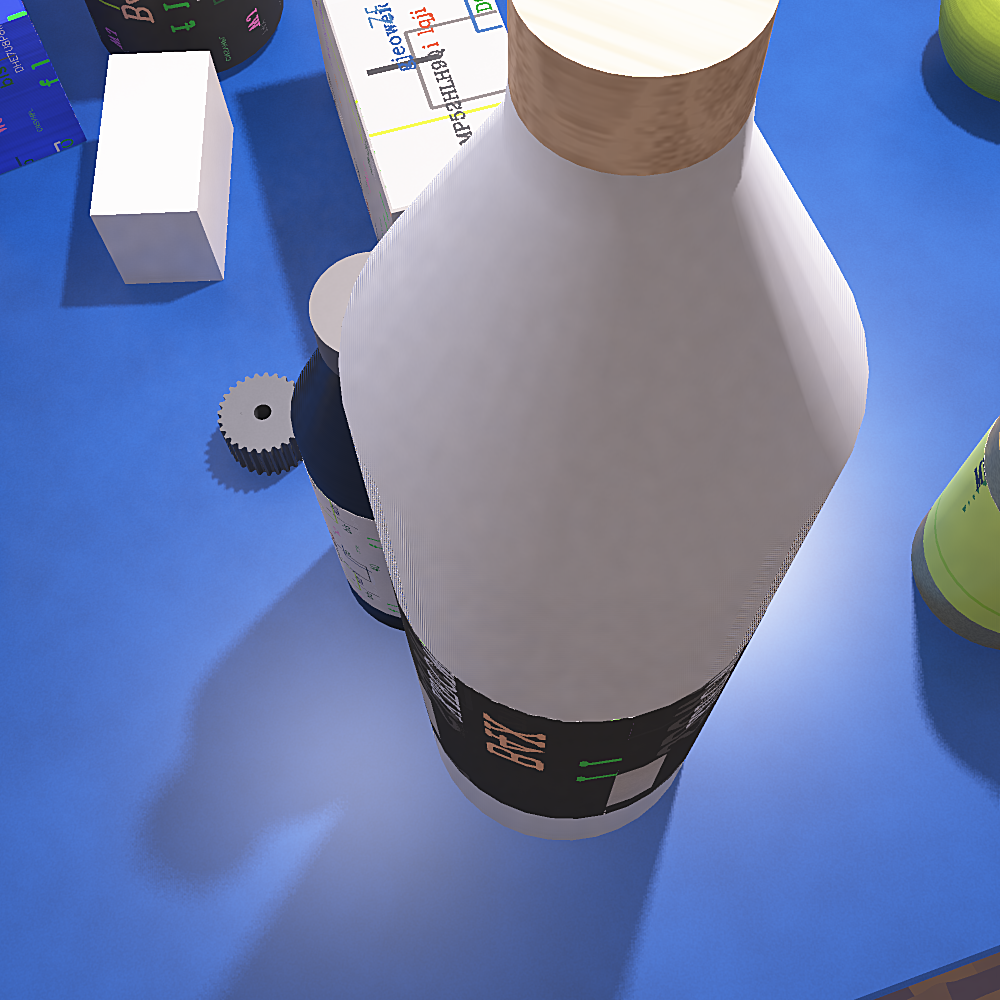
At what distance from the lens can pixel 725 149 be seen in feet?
0.477

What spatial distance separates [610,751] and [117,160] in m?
0.305

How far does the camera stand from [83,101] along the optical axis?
53.1 centimetres

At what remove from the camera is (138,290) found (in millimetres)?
490

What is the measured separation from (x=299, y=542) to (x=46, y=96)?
0.212 m

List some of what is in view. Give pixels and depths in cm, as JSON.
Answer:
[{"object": "block", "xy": [164, 168], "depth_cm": 46.0}, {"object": "bottle", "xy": [599, 405], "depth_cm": 16.8}]

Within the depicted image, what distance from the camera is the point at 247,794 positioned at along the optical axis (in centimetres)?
40.8

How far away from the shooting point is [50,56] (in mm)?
541

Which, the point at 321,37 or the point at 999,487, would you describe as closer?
the point at 999,487

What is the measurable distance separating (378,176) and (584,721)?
21.9 cm

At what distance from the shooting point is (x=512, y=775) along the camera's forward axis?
32.3cm

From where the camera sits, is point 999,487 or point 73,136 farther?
point 73,136

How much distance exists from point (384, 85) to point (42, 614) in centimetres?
21.8

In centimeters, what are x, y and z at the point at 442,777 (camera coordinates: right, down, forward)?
(-1.9, 9.2, 41.0)

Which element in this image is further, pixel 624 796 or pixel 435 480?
pixel 624 796

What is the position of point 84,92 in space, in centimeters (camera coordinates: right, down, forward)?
(-17.9, -17.5, 53.3)

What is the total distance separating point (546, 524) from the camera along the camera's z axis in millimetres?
182

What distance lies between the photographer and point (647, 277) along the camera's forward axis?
0.156 meters
